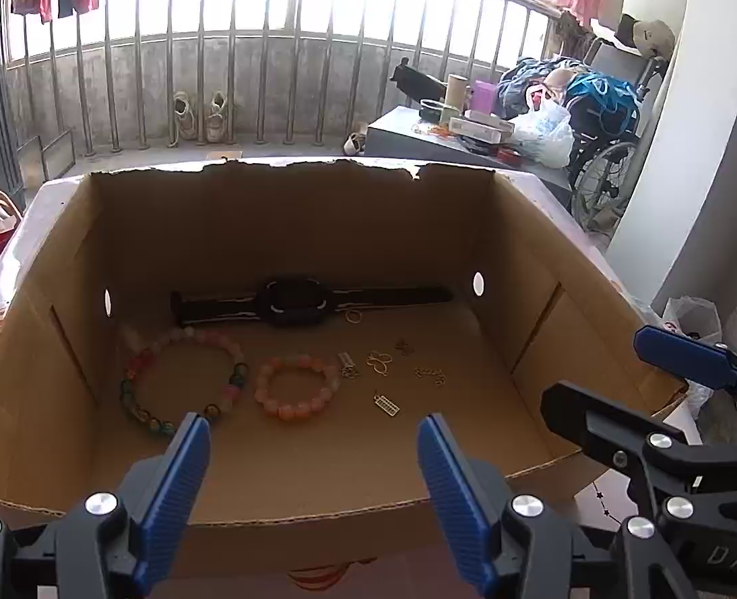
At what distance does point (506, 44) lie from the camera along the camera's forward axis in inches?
72.01

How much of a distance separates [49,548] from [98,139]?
220.8cm

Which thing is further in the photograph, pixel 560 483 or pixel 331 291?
pixel 331 291

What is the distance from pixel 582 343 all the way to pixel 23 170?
185.3cm

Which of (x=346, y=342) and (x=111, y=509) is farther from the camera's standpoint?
(x=346, y=342)

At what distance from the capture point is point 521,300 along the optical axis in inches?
10.76

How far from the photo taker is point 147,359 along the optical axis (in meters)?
0.242

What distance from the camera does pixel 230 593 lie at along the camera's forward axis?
0.506 ft

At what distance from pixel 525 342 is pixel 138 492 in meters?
0.254

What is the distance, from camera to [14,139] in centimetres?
97.7

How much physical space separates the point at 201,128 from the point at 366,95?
83.8 cm

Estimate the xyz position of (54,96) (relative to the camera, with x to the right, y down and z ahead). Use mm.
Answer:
(-1472, -1041, 1401)

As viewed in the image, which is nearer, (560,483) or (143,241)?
(560,483)

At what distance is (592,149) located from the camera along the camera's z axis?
1400mm

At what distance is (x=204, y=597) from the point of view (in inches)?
5.87

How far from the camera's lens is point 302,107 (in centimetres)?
187.3

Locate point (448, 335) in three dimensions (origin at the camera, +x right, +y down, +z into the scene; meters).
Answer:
(0.061, 0.027, 0.311)

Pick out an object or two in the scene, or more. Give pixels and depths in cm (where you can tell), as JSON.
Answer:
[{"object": "black watch", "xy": [291, 302], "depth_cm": 29.1}, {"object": "pink bead bracelet", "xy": [297, 388]}, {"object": "multicolored bead bracelet", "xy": [180, 380]}, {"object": "cardboard box", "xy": [281, 248], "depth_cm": 28.7}]
